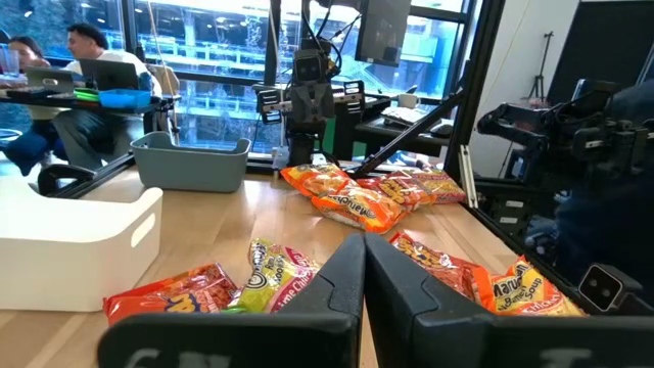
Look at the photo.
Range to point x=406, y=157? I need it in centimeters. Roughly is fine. 101 centimeters
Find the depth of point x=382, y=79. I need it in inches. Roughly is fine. 133 inches
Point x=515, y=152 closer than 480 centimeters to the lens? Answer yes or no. Yes
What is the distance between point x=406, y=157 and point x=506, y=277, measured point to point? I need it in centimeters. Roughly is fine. 65 centimeters
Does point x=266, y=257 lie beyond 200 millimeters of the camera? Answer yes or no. Yes
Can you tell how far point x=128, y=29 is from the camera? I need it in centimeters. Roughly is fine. 289 centimeters
